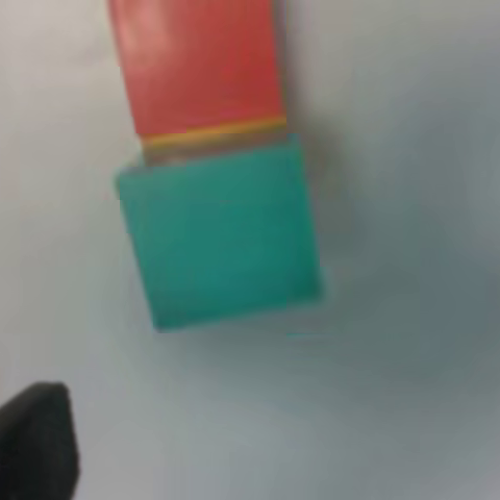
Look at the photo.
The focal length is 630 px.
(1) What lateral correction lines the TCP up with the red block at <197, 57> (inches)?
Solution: Something like 0.9 inches left.
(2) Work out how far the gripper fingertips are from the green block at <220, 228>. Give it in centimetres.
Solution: 4.7 centimetres from the fingertips.
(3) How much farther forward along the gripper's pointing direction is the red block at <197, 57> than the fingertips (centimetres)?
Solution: Looks like 7.4 centimetres.
